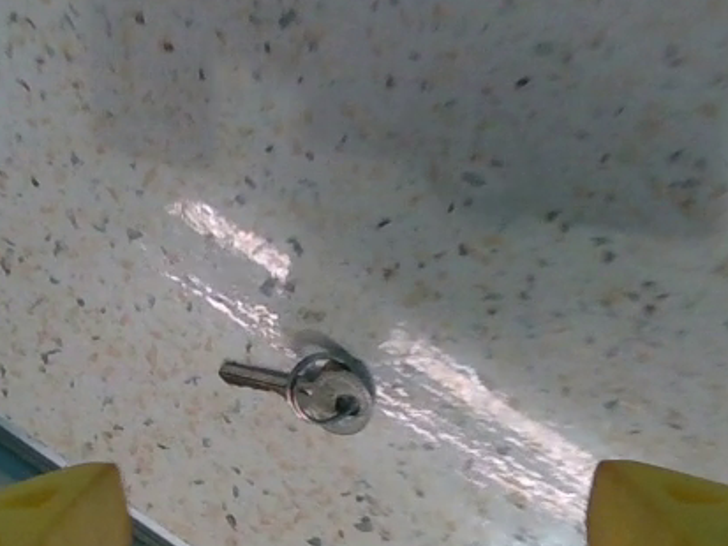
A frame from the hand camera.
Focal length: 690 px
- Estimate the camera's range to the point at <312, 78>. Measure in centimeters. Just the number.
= 13.4
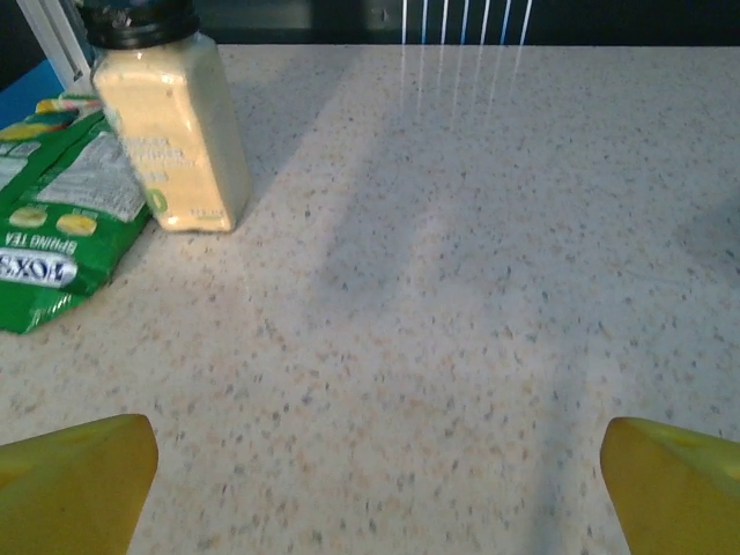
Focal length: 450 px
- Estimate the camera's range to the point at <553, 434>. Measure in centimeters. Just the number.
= 15.8
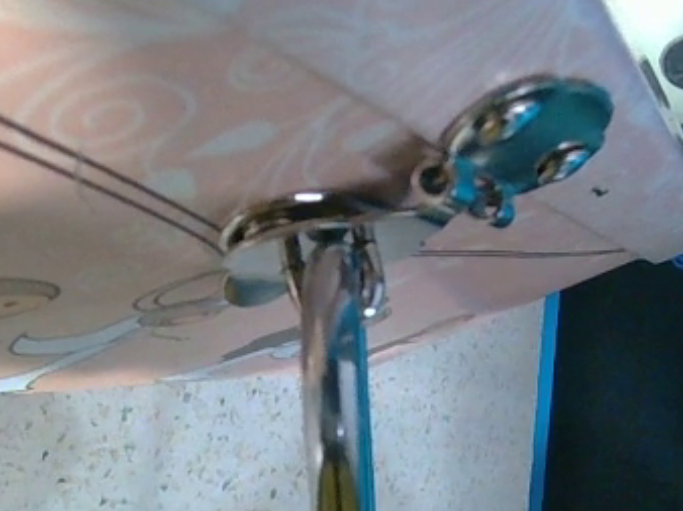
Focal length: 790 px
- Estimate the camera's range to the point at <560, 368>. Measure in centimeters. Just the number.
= 65.2
